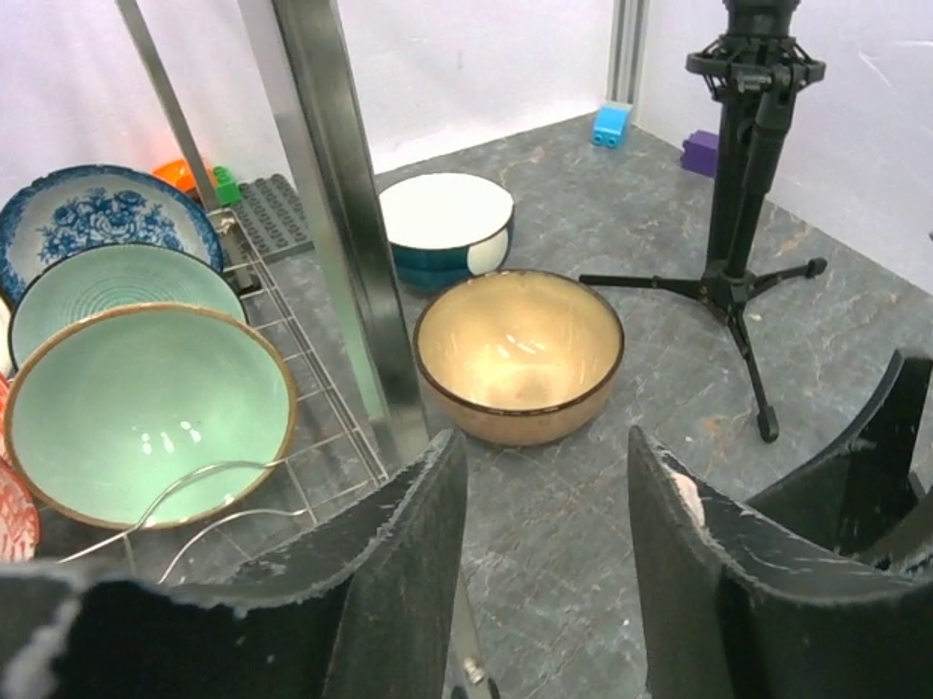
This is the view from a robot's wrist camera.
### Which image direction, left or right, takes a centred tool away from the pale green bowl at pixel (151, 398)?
right

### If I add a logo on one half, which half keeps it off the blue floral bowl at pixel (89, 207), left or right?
right

